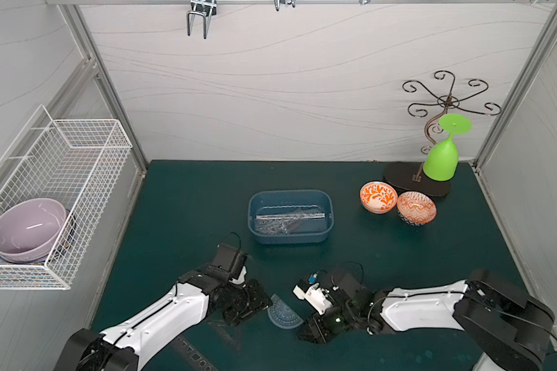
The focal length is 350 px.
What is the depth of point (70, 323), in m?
0.864
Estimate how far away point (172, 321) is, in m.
0.526
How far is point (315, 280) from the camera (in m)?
0.819
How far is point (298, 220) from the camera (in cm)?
107.5
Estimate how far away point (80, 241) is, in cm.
63.6
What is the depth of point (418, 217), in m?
1.079
